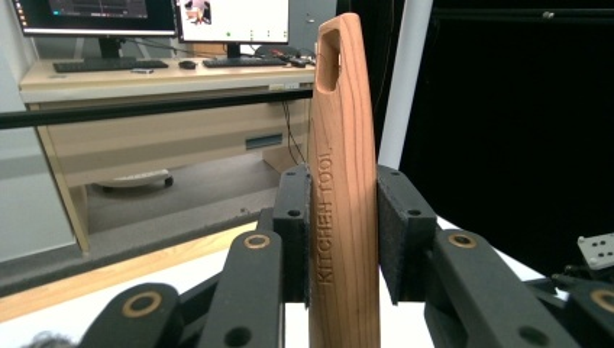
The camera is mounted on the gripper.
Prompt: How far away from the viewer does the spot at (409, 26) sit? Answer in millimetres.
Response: About 269 mm from the camera.

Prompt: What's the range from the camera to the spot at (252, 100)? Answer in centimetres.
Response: Depth: 116.8 cm.

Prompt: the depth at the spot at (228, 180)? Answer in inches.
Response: The depth is 77.9 in.

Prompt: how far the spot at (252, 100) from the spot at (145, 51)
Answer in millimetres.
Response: 1001 mm or so.

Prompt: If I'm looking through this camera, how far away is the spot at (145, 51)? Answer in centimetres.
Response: Close to 174.9 cm.

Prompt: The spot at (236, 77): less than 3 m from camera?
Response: yes

